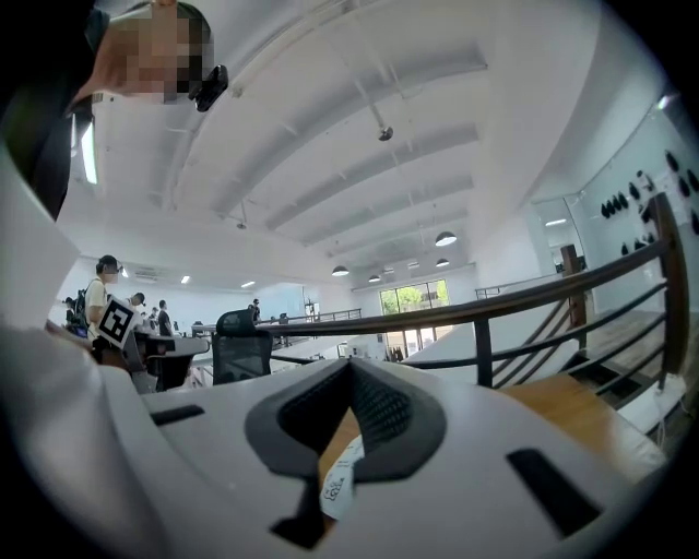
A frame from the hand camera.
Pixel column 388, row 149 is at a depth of 2.61 m.
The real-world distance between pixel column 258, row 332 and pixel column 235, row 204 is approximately 3.45 m.
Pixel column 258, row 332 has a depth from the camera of 0.89 m.
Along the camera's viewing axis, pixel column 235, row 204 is 3.02 m out.
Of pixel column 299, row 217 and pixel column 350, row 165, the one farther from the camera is pixel column 299, row 217.
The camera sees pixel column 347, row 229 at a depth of 4.92 m.
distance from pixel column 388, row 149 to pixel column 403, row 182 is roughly 1.04 m
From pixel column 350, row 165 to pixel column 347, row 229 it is 2.13 m.
